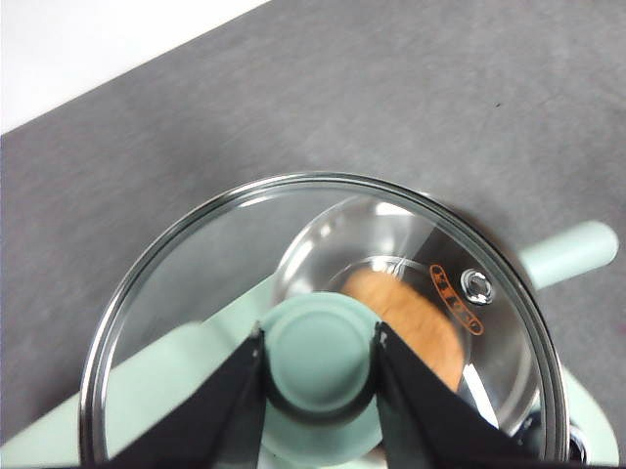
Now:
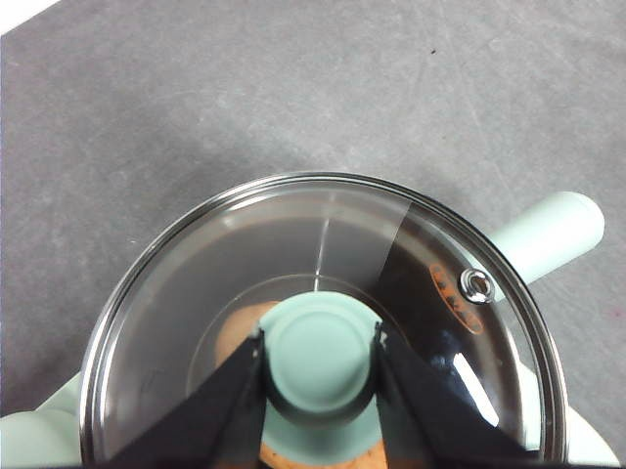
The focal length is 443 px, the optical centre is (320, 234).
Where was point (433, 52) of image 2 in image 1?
[498, 105]
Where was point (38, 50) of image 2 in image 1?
[187, 66]
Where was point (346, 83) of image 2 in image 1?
[425, 121]
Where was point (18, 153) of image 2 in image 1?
[169, 144]
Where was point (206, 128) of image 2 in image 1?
[312, 143]
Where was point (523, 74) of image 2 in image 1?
[570, 132]
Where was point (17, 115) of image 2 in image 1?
[169, 115]
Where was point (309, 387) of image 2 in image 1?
moved
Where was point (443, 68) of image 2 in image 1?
[505, 119]
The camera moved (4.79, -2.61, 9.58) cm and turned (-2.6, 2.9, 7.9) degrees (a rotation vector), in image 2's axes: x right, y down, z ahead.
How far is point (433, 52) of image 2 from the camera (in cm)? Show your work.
Same point in image 1: (498, 105)
Lens distortion: small
With the camera's turn undone = (498, 105) rotated by (2.6, -2.9, -7.9) degrees = (454, 64)
Disparity in x = 454 - 433 = 21 px
Pixels from centre = 454 - 320 = 134 px
Depth = (focal length * move right - pixels from centre * move ahead) / disparity = (443 * 4.79 - 134 * 9.58) / 21 = (2121.97 - 1283.72) / 21 = 838.25 / 21 = 39.9 cm
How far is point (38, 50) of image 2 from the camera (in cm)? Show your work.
Same point in image 1: (187, 66)
Lens distortion: small
With the camera's turn undone = (187, 66) rotated by (2.6, -2.9, -7.9) degrees = (135, 62)
Disparity in x = 135 - 38 = 97 px
Pixels from centre = 135 - 320 = -185 px
Depth = (focal length * move right - pixels from centre * move ahead) / disparity = (443 * 4.79 - (-185) * 9.58) / 97 = (2121.97 - (-1772.3)) / 97 = 3894.27 / 97 = 40.1 cm
